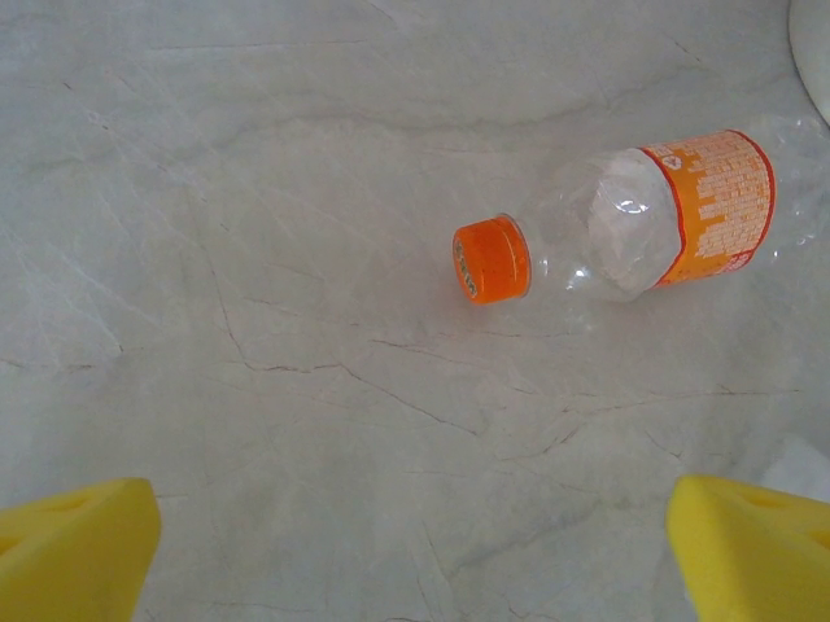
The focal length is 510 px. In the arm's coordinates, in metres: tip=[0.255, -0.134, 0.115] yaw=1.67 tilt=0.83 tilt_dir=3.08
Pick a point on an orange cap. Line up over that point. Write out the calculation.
Orange cap: pixel (490, 255)
Spot straight below the gripper: (364, 506)
Gap right in the image ≈ 0.038 m
Gap up in the image ≈ 0.083 m
Image right, in the arm's axes = (cos(yaw), sin(yaw)) = (cos(1.67), sin(1.67)) = (-0.099, 0.995)
Image up, in the arm's axes = (-sin(yaw), cos(yaw)) = (-0.995, -0.099)
Move = gap right × image right + gap up × image up = 0.038 × (-0.099, 0.995) + 0.083 × (-0.995, -0.099) = (-0.086, 0.030) m
New position = tip + move = (0.255, -0.134) + (-0.086, 0.030) = (0.169, -0.104) m
Length of the move = √((-0.086)² + 0.030²) = 0.091 m
Lined up before moving (within 0.02 m)? 0.091 ≥ 0.02, so no
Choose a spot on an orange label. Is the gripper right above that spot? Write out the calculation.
Orange label: pixel (719, 174)
Spot straight below the gripper: (364, 506)
Gap right in the image ≈ 0.117 m
Gap up in the image ≈ 0.109 m
Image right, in the arm's axes = (cos(yaw), sin(yaw)) = (cos(1.67), sin(1.67)) = (-0.099, 0.995)
Image up, in the arm's axes = (-sin(yaw), cos(yaw)) = (-0.995, -0.099)
Move = gap right × image right + gap up × image up = 0.117 × (-0.099, 0.995) + 0.109 × (-0.995, -0.099) = (-0.120, 0.106) m
New position = tip + move = (0.255, -0.134) + (-0.120, 0.106) = (0.135, -0.028) m
Length of the move = √((-0.120)² + 0.106²) = 0.160 m
Lined up (within 0.02 m)? 0.160 ≥ 0.02, so no
